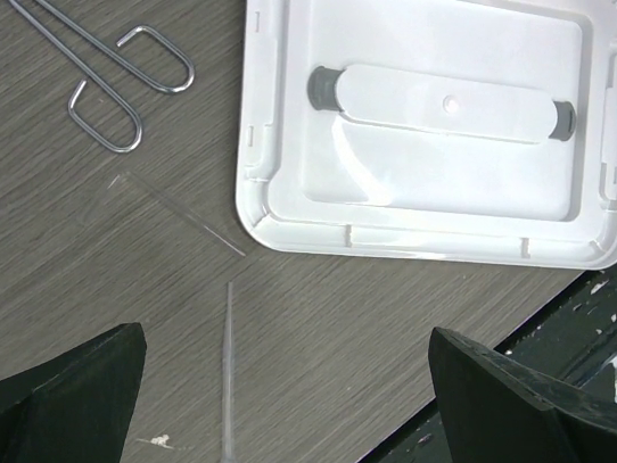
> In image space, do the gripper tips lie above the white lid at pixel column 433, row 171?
No.
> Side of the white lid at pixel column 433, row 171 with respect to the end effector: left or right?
I'd say right.
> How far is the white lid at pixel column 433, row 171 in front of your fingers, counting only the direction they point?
About 19.4 centimetres.
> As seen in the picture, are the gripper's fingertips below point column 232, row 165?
Yes.
